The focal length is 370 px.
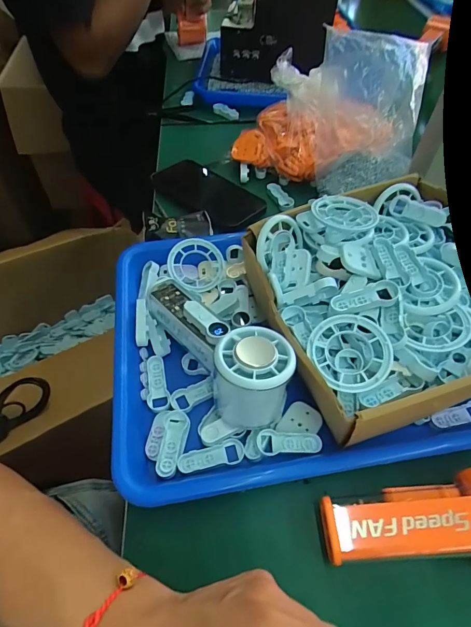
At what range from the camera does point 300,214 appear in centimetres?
33.0

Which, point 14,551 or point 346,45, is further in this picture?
point 346,45

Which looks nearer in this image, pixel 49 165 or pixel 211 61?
pixel 211 61

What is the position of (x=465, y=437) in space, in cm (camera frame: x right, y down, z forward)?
(17.0, 9.2, 27.7)

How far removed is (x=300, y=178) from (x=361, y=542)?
15.03 inches

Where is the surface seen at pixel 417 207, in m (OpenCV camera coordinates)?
(0.164, -0.096, 0.337)

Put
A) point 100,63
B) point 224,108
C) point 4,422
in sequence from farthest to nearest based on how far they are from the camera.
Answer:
point 100,63 > point 224,108 > point 4,422

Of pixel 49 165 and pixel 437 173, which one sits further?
pixel 49 165

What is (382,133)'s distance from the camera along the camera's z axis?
0.436 m

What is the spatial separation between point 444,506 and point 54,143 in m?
1.124

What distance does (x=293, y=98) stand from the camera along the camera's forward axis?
457 mm

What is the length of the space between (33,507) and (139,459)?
2.88 inches

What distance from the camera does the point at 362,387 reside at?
9.78 inches

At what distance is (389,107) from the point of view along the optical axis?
410 millimetres

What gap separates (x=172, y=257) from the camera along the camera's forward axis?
1.246 feet

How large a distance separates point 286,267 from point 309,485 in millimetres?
170

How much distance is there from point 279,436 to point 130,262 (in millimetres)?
221

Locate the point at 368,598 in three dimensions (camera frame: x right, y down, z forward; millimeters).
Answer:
(86, 185, 243)

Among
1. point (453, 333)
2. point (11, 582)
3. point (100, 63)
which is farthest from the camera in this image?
point (100, 63)

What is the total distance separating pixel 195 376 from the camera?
0.325 m

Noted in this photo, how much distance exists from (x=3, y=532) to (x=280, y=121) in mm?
505

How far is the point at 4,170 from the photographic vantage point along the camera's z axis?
1.173 m

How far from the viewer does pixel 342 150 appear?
430 millimetres
